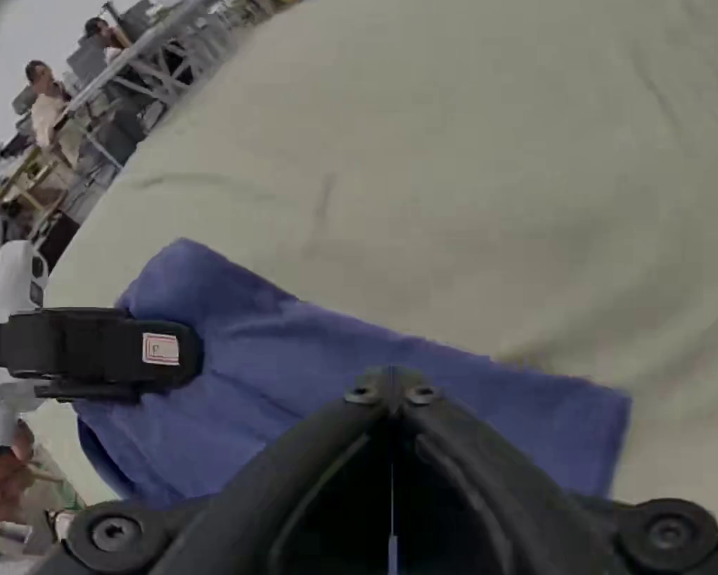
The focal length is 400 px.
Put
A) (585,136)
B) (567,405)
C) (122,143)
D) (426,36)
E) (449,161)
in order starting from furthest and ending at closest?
(122,143) > (426,36) > (449,161) > (585,136) > (567,405)

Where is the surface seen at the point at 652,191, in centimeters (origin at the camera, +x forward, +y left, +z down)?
(23.3, -21.5, -5.9)

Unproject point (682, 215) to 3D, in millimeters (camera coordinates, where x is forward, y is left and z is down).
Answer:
(213, -223, -37)

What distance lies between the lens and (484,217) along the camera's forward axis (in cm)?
30.8

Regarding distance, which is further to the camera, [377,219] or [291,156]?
[291,156]

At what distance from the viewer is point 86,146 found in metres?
2.098

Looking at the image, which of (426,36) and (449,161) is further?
(426,36)

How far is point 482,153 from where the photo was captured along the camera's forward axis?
344 mm

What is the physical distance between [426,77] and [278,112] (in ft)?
0.947

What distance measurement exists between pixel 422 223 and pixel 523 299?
0.389 ft

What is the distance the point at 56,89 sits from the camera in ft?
6.232

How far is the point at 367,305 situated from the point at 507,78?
0.975 ft

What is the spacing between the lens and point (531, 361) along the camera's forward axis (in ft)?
0.767

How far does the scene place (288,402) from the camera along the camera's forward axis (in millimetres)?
195

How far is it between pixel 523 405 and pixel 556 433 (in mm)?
21

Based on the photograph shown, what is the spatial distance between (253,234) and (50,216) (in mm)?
1870

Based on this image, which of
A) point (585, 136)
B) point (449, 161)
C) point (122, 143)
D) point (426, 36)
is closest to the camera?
point (585, 136)

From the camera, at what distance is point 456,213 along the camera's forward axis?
32.5 centimetres

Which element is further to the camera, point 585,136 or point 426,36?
point 426,36

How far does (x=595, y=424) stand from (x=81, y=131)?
2.831m

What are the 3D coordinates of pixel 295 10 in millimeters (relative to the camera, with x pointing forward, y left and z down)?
(1158, 246, -956)

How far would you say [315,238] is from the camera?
40.1cm

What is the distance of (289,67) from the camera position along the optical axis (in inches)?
29.88
